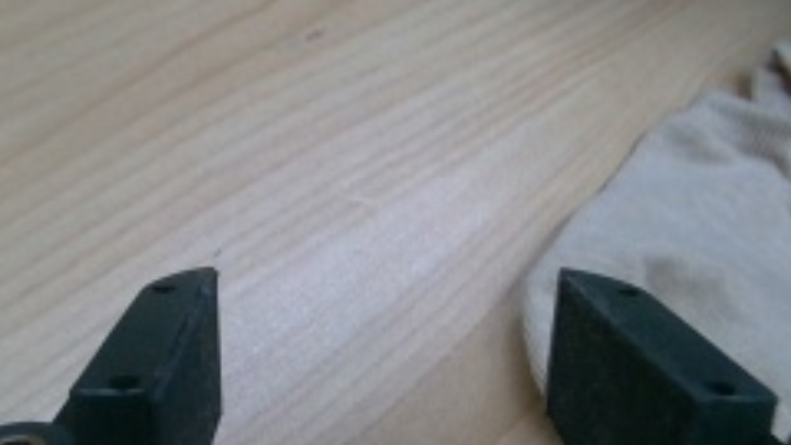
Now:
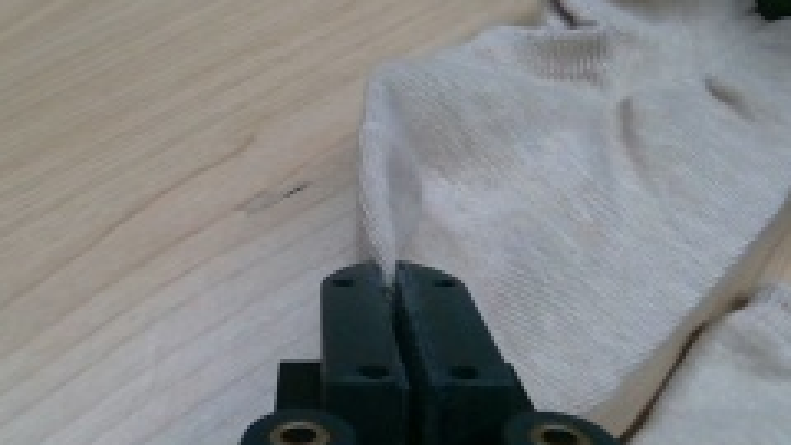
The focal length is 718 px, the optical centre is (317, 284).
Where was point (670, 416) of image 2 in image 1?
[624, 183]
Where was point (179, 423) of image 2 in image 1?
[234, 196]
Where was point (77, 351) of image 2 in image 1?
[145, 147]
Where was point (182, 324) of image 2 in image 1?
[230, 128]
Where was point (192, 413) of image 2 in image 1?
[244, 189]
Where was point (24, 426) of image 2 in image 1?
[108, 198]
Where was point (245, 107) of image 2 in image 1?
out of view
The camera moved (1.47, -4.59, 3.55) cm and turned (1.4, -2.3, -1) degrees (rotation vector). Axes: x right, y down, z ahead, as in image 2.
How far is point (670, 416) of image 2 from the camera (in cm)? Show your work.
Same point in image 1: (624, 183)
Lens distortion: small
Without the rotation = (624, 183) rotated by (-1.4, 2.3, 1) degrees = (659, 205)
Parallax in y = 205 - 416 = -211 px
Pixels from centre = 205 - 284 = -79 px
Depth = (focal length · move down - pixels from centre · move ahead) / parallax = (718 · (-4.59) - (-79) · 3.55) / (-211) = (-3295.62 - (-280.45)) / (-211) = -3015.17 / (-211) = 14.3 cm
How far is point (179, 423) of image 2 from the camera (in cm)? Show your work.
Same point in image 1: (234, 196)
Lens distortion: small
Without the rotation = (234, 196) rotated by (-1.4, 2.3, 1) degrees = (265, 213)
Parallax in y = 213 - 423 = -210 px
Pixels from centre = 213 - 284 = -71 px
Depth = (focal length · move down - pixels from centre · move ahead) / parallax = (718 · (-4.59) - (-71) · 3.55) / (-210) = (-3295.62 - (-252.05)) / (-210) = -3043.57 / (-210) = 14.5 cm
